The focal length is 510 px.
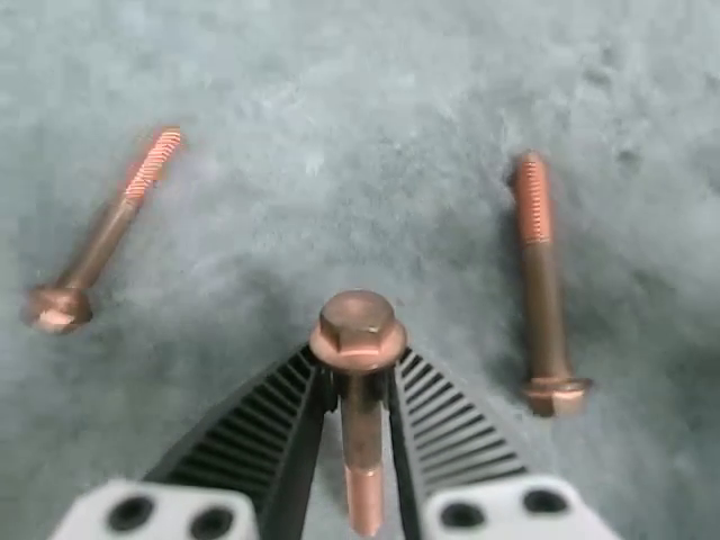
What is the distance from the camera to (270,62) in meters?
0.179

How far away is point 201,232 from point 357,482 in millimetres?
97

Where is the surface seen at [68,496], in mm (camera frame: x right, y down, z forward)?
(-95, 74, 165)

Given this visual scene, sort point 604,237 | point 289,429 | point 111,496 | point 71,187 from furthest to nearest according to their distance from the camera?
1. point 71,187
2. point 604,237
3. point 289,429
4. point 111,496

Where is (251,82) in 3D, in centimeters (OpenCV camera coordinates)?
(-3.8, -6.6, 17.9)

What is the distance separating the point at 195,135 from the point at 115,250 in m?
0.048

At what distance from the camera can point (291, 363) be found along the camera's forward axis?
0.372 ft

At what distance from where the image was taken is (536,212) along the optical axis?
0.155 metres

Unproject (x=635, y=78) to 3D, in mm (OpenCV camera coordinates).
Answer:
(88, -62, 163)

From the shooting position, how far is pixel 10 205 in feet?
0.596

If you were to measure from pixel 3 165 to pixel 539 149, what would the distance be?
0.617 feet

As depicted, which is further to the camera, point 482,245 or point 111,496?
point 482,245

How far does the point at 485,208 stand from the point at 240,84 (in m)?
0.095

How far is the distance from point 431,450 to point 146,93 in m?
0.161

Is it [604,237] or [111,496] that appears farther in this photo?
[604,237]

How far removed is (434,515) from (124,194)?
153mm

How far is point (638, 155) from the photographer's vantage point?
0.159 meters

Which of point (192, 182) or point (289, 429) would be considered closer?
point (289, 429)

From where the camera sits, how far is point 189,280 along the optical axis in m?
0.170

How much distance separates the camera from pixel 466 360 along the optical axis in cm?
15.6

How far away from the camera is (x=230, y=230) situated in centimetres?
17.1

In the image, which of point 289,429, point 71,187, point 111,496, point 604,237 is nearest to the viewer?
point 111,496

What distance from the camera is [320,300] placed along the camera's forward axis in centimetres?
16.4
